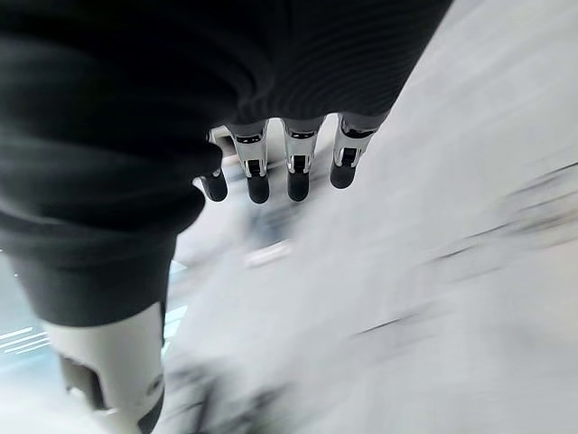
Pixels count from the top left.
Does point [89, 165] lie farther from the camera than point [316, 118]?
Nope
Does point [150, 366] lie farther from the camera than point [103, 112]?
Yep
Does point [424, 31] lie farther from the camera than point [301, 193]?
Nope
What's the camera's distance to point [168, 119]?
4.3 centimeters
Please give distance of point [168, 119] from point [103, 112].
0.8 centimeters
